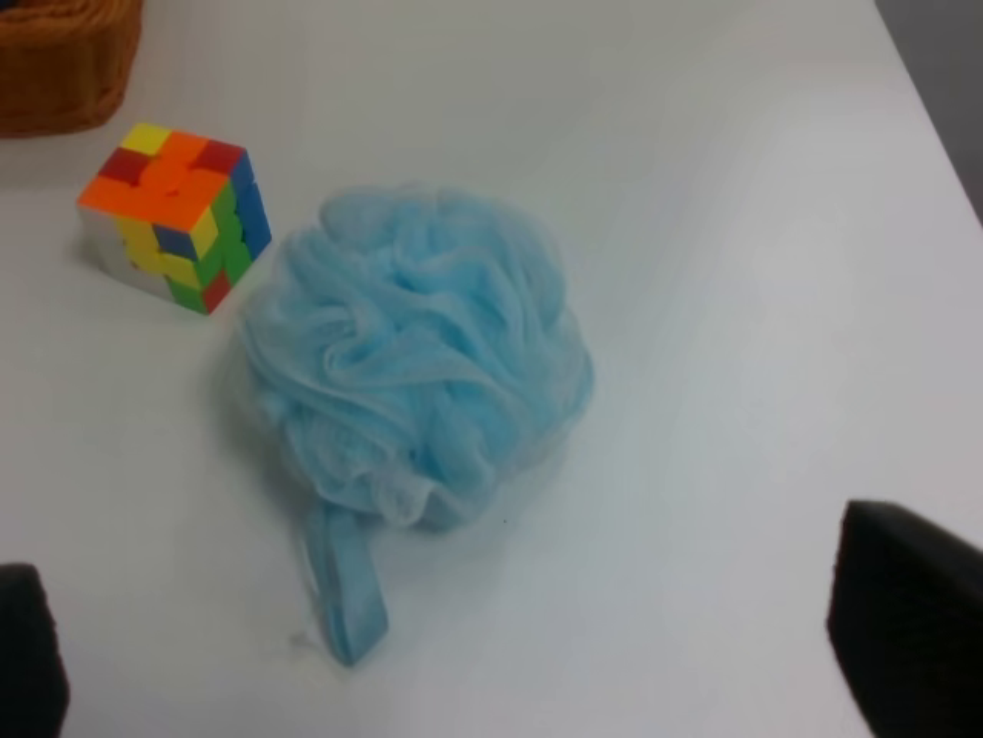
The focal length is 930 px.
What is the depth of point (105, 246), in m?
0.371
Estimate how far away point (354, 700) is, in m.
0.289
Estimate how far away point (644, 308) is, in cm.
38.8
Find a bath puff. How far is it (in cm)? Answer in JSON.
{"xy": [415, 352], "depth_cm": 28.8}
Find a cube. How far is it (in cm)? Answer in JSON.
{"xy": [175, 214], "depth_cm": 34.8}
